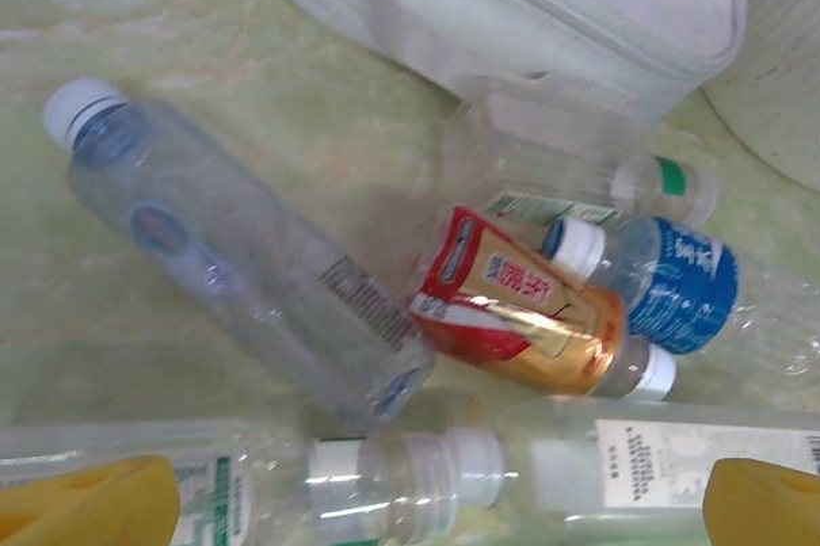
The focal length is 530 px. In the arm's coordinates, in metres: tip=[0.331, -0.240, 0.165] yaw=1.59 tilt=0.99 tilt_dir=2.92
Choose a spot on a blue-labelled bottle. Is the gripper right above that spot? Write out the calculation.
Blue-labelled bottle: pixel (691, 287)
Spot straight below the gripper: (341, 489)
Offset right in the picture ≈ 0.155 m
Offset up in the picture ≈ 0.093 m
Picture right, in the arm's axes = (cos(yaw), sin(yaw)) = (cos(1.59), sin(1.59)) = (-0.019, 1.000)
Picture up, in the arm's axes = (-sin(yaw), cos(yaw)) = (-1.000, -0.019)
Move = offset right × picture right + offset up × picture up = 0.155 × (-0.019, 1.000) + 0.093 × (-1.000, -0.019) = (-0.096, 0.153) m
Target = tip + move = (0.331, -0.240) + (-0.096, 0.153) = (0.235, -0.087) m
Length of the move = √((-0.096)² + 0.153²) = 0.181 m
Lined up (within 0.02 m)? 0.181 ≥ 0.02, so no
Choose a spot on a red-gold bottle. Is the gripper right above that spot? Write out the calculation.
Red-gold bottle: pixel (529, 306)
Spot straight below the gripper: (341, 489)
Offset right in the picture ≈ 0.069 m
Offset up in the picture ≈ 0.073 m
Picture right, in the arm's axes = (cos(yaw), sin(yaw)) = (cos(1.59), sin(1.59)) = (-0.019, 1.000)
Picture up, in the arm's axes = (-sin(yaw), cos(yaw)) = (-1.000, -0.019)
Move = offset right × picture right + offset up × picture up = 0.069 × (-0.019, 1.000) + 0.073 × (-1.000, -0.019) = (-0.074, 0.068) m
Target = tip + move = (0.331, -0.240) + (-0.074, 0.068) = (0.257, -0.172) m
Length of the move = √((-0.074)² + 0.068²) = 0.100 m
Lined up (within 0.02 m)? 0.100 ≥ 0.02, so no
